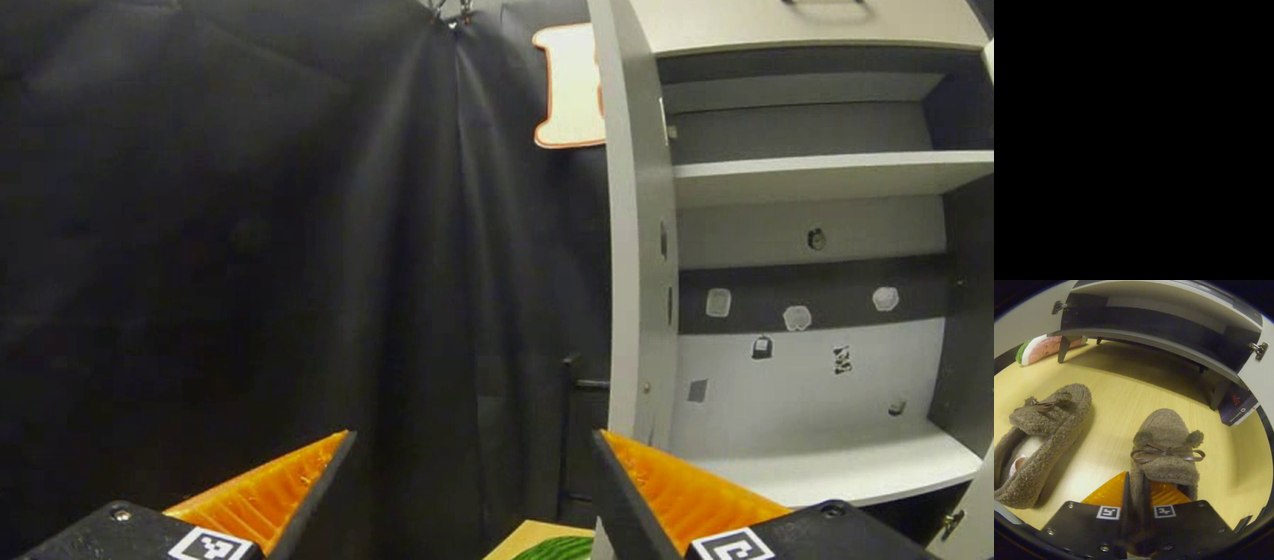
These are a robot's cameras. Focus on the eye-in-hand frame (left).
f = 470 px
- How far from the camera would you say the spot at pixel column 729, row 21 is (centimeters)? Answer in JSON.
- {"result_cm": 39.0}
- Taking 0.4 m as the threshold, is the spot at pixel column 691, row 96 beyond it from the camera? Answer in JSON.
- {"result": true}
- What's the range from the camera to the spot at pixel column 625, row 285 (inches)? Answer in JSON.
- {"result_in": 9.2}
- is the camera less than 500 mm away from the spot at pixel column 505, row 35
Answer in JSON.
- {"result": false}
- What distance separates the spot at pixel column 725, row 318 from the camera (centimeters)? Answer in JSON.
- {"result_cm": 65.9}
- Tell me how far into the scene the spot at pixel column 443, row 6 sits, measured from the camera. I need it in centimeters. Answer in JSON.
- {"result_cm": 93.7}
